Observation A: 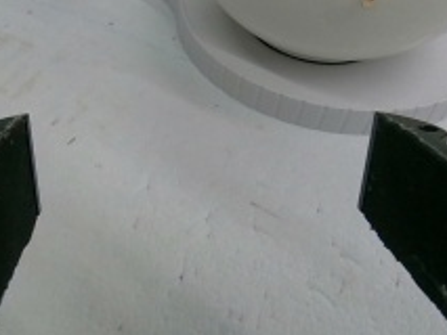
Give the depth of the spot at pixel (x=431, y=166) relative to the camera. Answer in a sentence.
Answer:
The camera is separated from the spot at pixel (x=431, y=166) by 0.093 m.
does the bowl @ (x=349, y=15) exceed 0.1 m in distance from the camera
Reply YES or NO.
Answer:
YES
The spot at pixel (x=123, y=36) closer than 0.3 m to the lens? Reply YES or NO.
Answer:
YES
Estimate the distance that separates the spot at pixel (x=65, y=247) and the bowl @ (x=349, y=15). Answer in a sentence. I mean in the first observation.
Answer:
The spot at pixel (x=65, y=247) and the bowl @ (x=349, y=15) are 0.135 m apart.
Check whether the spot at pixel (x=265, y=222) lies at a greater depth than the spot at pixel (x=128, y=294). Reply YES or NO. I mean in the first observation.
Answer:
YES
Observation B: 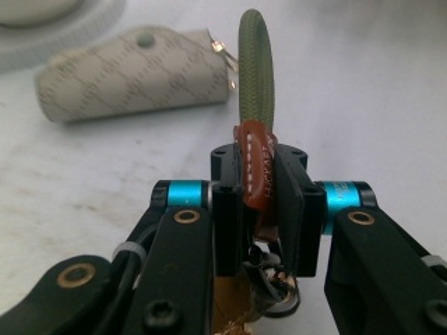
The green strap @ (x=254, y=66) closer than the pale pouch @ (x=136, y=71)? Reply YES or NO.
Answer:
YES
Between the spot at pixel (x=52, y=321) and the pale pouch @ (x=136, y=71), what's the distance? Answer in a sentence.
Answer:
Measured point to point, the spot at pixel (x=52, y=321) and the pale pouch @ (x=136, y=71) are 0.148 m apart.
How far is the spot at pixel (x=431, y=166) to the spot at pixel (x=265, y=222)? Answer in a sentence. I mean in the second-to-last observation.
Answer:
The distance separating the spot at pixel (x=431, y=166) and the spot at pixel (x=265, y=222) is roughly 0.094 m.
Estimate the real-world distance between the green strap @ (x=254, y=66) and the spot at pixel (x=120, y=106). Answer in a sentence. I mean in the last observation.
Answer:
Measured point to point, the green strap @ (x=254, y=66) and the spot at pixel (x=120, y=106) are 0.086 m apart.
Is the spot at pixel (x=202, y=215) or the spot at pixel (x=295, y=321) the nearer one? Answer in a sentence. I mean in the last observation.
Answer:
Of the spot at pixel (x=202, y=215) and the spot at pixel (x=295, y=321), the camera is closer to the spot at pixel (x=202, y=215).
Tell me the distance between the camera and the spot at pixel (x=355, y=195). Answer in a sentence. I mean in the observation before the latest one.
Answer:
Seen from the camera, the spot at pixel (x=355, y=195) lies at a depth of 0.195 m.
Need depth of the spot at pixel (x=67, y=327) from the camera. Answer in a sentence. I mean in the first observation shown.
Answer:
The camera sees the spot at pixel (x=67, y=327) at a depth of 0.147 m.
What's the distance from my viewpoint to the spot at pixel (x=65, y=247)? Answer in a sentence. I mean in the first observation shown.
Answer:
Measured from the camera, the spot at pixel (x=65, y=247) is 0.165 m away.
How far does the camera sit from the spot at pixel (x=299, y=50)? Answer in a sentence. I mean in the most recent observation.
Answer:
Judging by eye, the spot at pixel (x=299, y=50) is 0.221 m from the camera.
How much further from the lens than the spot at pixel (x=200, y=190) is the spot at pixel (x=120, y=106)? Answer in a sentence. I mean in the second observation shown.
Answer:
The depth offset of the spot at pixel (x=120, y=106) relative to the spot at pixel (x=200, y=190) is 0.089 m.
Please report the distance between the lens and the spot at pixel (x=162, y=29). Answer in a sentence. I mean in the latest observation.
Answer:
The spot at pixel (x=162, y=29) appears at a camera distance of 0.185 m.
